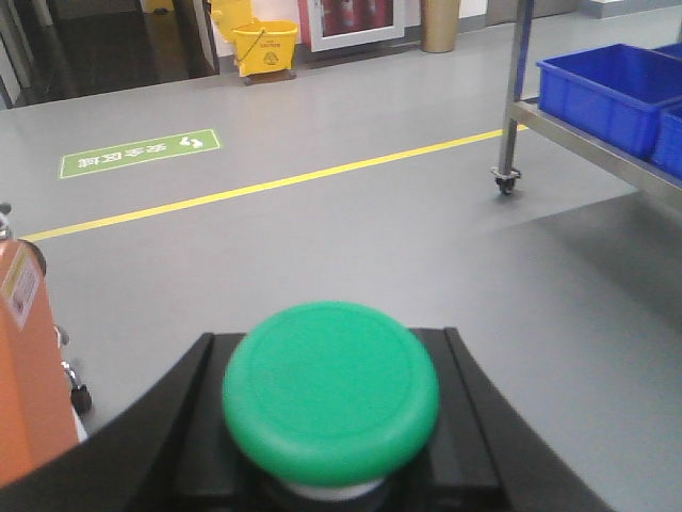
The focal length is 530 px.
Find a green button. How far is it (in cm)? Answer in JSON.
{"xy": [330, 386], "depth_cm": 8.9}
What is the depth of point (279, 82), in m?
3.409
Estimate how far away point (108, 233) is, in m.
2.059
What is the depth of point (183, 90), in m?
3.429
